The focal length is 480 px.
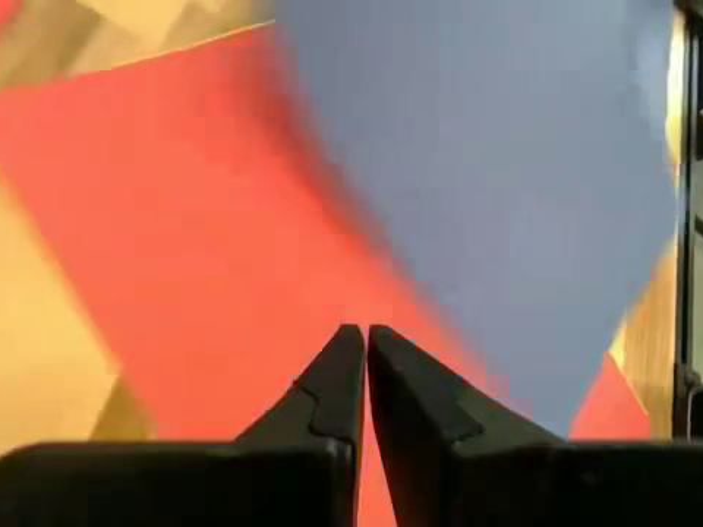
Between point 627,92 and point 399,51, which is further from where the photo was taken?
point 627,92

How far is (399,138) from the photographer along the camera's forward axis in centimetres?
26.0

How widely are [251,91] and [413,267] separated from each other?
117 millimetres

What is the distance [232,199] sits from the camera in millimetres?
204

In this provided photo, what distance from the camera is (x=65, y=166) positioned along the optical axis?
17.4 cm

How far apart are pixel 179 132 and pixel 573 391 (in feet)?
0.836

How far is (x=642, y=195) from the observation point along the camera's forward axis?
0.365 metres

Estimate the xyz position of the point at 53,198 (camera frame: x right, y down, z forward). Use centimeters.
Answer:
(-11.1, -2.4, 16.9)

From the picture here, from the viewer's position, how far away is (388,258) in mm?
238

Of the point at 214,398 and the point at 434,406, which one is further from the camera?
the point at 214,398

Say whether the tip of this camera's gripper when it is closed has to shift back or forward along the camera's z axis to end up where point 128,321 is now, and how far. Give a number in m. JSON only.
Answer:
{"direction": "forward", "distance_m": 0.063}

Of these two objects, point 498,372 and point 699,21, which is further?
point 699,21

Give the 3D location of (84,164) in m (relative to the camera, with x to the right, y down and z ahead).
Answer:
(-0.104, -0.038, 0.178)

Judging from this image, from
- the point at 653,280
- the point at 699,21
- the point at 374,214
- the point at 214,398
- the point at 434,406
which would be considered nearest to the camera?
the point at 434,406

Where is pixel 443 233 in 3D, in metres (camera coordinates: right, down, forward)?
(0.049, -0.016, 0.260)

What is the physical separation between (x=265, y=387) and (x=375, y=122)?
149mm

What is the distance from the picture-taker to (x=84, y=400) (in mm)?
160

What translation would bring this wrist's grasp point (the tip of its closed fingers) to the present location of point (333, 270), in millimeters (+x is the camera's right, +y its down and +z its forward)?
(-13, -17, 112)

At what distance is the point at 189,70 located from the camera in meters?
0.208

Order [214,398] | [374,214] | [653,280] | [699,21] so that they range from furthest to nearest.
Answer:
[699,21] > [653,280] > [374,214] > [214,398]

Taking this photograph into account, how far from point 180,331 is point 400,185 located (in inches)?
5.32

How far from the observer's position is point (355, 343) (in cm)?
9.1

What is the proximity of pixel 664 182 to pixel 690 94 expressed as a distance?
11.8cm

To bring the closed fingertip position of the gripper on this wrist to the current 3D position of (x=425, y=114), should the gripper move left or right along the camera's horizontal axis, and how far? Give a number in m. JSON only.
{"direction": "right", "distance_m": 0.038}

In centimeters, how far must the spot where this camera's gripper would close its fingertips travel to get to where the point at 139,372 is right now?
10.5

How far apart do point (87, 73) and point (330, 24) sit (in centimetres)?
12.9

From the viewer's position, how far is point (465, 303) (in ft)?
0.840
